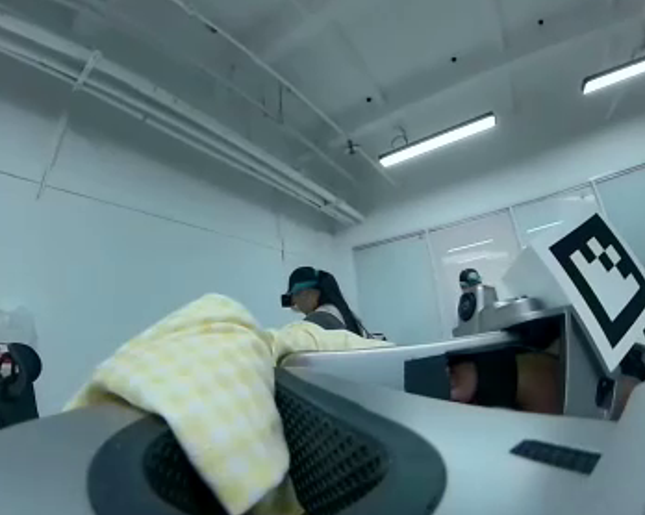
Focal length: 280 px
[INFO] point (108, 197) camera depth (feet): 4.9
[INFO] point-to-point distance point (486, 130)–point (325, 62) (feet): 7.6
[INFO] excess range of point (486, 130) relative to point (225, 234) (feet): 3.2
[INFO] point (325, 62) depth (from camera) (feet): 8.0
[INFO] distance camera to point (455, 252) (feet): 11.3
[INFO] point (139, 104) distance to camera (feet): 4.5
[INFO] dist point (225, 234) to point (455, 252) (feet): 8.8
